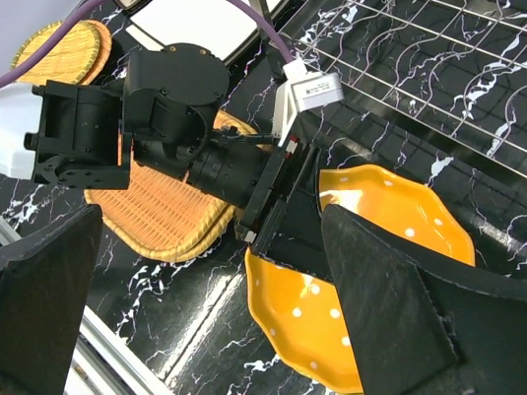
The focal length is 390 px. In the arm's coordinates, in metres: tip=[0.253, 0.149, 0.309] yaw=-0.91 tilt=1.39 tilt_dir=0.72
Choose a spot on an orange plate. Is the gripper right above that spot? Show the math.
Orange plate: pixel (296, 308)
Spot straight below the gripper: (309, 312)
Gap right in the image ~ -0.013 m
Gap up in the image ~ 0.003 m
Image right, in the arm's axes = (cos(yaw), sin(yaw)) = (cos(-0.91), sin(-0.91)) = (0.614, -0.790)
Image up, in the arm's axes = (-sin(yaw), cos(yaw)) = (0.790, 0.614)
Move = gap right * image right + gap up * image up = -0.013 * (0.614, -0.790) + 0.003 * (0.790, 0.614) = (-0.006, 0.012) m
Goal = tip + move = (0.253, 0.149) + (-0.006, 0.012) = (0.247, 0.161) m
Length of the move = sqrt((-0.006)**2 + 0.012**2) = 0.013 m
Lined up (within 0.02 m)? 0.013 < 0.02, so yes
